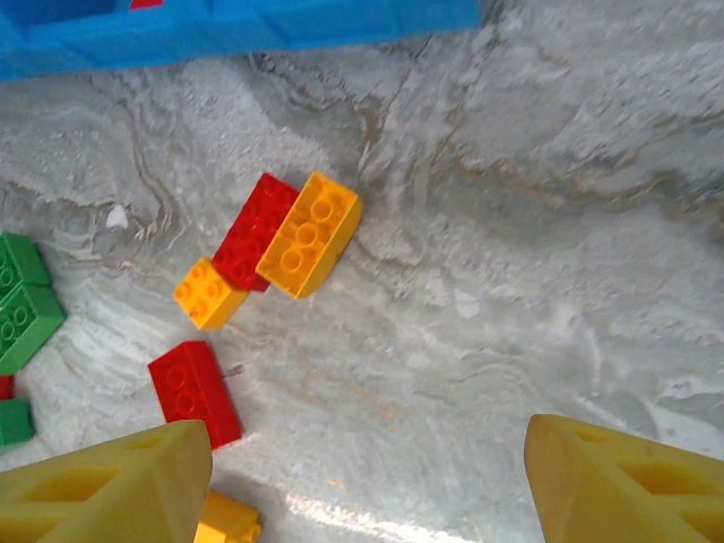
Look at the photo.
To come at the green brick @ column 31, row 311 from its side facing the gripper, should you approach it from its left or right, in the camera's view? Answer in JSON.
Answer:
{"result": "right"}
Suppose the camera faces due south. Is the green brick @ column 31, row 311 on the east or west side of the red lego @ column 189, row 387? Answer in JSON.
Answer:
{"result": "east"}
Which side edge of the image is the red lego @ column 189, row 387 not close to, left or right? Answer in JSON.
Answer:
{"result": "right"}
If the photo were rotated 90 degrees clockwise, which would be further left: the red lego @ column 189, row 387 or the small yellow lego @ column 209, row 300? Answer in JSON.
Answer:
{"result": "the red lego"}
